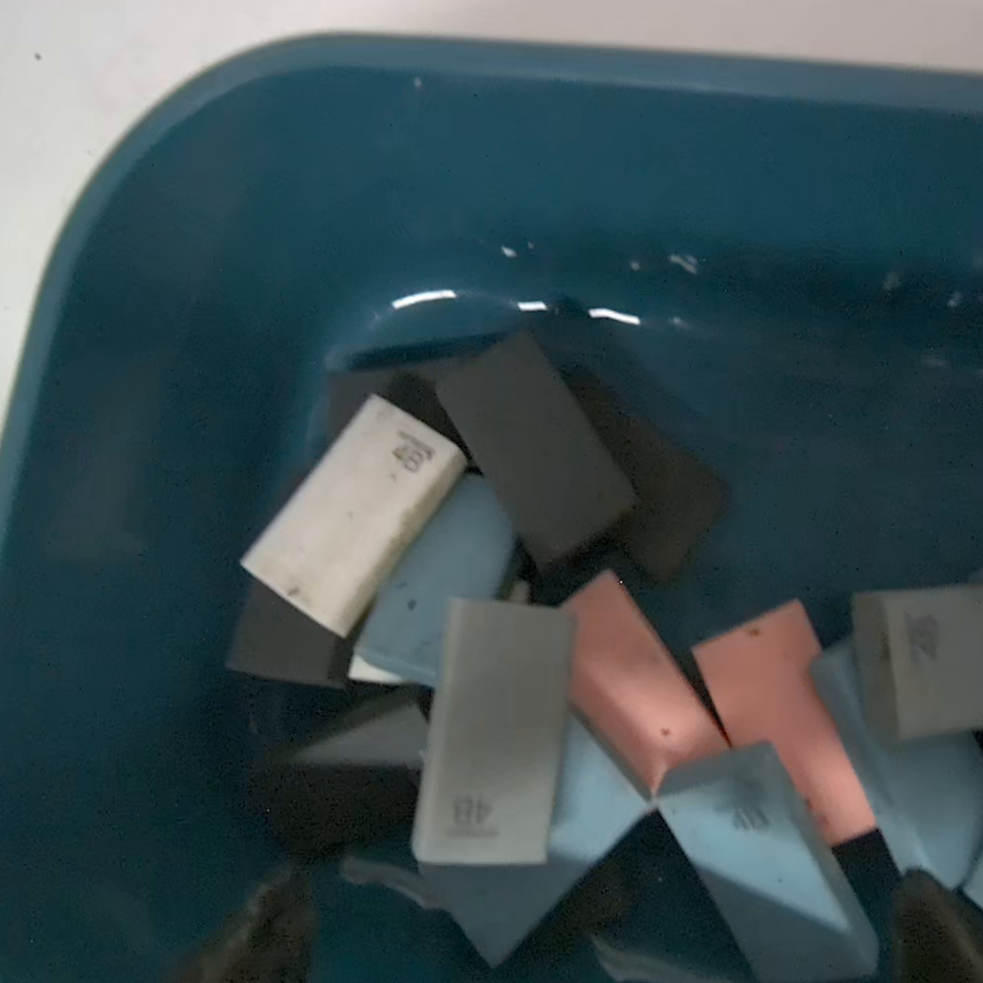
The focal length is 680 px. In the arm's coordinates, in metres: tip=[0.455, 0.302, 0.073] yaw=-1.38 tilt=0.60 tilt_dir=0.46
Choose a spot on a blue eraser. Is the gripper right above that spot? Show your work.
Blue eraser: at (727, 800)
Going straight down, the gripper lands at: (629, 815)
Gap right in the picture ≈ 0.019 m
Gap up in the picture ≈ 0.005 m
Picture right, in the arm's axes = (cos(yaw), sin(yaw)) = (cos(-1.38), sin(-1.38)) = (0.190, -0.982)
Picture up, in the arm's axes = (-sin(yaw), cos(yaw)) = (0.982, 0.190)
Move = gap right × picture right + gap up × picture up = 0.019 × (0.190, -0.982) + 0.005 × (0.982, 0.190) = (0.009, -0.018) m
New position = tip + move = (0.455, 0.302) + (0.009, -0.018) = (0.464, 0.284) m
Length of the move = √(0.009² + (-0.018)²) = 0.02012 m
Lined up (within 0.02 m)? 0.02012 ≥ 0.02, so no
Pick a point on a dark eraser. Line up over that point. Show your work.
Dark eraser: at (564, 491)
Going straight down, the gripper lands at: (629, 815)
Gap right in the picture ≈ -0.014 m
Gap up in the picture ≈ 0.061 m
Picture right, in the arm's axes = (cos(yaw), sin(yaw)) = (cos(-1.38), sin(-1.38)) = (0.190, -0.982)
Picture up, in the arm's axes = (-sin(yaw), cos(yaw)) = (0.982, 0.190)
Move = gap right × picture right + gap up × picture up = -0.014 × (0.190, -0.982) + 0.061 × (0.982, 0.190) = (0.057, 0.025) m
New position = tip + move = (0.455, 0.302) + (0.057, 0.025) = (0.512, 0.327) m
Length of the move = √(0.057² + 0.025²) = 0.062 m
Already lined up (within 0.02 m)? 0.062 ≥ 0.02, so no
